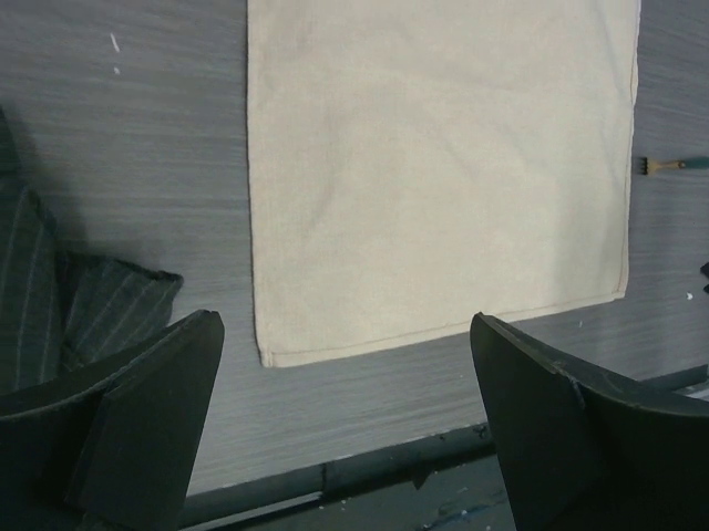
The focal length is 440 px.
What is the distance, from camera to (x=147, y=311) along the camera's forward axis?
257mm

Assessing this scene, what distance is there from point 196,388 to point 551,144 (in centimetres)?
47.5

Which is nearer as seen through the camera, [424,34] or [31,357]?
[31,357]

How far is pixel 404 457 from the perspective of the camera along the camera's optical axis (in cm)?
44.8

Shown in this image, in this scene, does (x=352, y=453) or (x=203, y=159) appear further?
(x=352, y=453)

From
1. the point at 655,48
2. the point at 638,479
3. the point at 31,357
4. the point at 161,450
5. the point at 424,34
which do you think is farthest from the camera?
the point at 655,48

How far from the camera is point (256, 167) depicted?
337mm

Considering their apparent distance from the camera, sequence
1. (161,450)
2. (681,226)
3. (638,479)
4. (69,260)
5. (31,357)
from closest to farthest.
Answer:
(638,479)
(161,450)
(31,357)
(69,260)
(681,226)

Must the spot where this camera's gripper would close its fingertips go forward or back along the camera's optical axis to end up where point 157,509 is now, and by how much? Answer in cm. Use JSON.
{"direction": "back", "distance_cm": 5.0}

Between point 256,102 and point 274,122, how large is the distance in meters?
0.019

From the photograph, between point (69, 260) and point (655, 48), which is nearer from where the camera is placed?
point (69, 260)

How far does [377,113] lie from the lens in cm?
37.9

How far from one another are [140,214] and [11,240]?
0.084 metres

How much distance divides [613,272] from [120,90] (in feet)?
1.879

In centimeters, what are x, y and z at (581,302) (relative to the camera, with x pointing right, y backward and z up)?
(27.8, -53.3, -4.3)

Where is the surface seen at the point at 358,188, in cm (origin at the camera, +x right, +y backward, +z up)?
(0.2, -37.9, 6.9)

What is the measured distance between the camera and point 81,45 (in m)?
0.278

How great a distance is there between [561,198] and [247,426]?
412 mm

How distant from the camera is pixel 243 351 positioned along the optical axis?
348 millimetres

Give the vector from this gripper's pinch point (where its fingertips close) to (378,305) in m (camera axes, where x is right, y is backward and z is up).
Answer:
(0.024, -0.251, -0.017)

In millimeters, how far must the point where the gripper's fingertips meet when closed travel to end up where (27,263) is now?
193

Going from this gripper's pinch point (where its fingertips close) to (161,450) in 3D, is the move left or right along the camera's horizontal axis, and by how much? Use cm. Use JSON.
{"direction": "left", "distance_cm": 4.2}

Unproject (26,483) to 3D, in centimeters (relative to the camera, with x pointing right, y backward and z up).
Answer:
(-4.6, -6.0, -3.0)

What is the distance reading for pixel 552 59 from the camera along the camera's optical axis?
46.7cm

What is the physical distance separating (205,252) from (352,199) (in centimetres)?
13.1

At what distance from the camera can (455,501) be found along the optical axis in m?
0.470

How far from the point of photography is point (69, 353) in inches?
9.54
